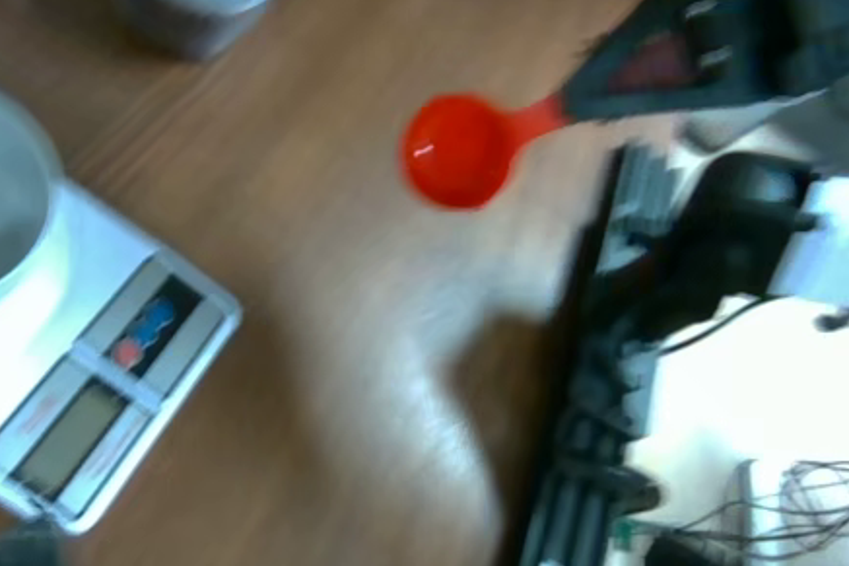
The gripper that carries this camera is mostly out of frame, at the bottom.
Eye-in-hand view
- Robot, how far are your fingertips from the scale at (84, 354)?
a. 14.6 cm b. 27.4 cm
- b.
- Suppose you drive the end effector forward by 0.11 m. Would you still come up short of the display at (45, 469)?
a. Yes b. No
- a.
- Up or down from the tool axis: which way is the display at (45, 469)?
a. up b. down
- b.
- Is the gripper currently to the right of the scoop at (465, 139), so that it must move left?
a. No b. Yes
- a.
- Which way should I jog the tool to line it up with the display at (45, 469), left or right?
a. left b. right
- a.
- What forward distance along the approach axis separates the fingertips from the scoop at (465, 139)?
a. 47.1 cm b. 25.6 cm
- b.
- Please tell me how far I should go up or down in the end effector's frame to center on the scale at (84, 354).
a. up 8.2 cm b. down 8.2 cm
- b.
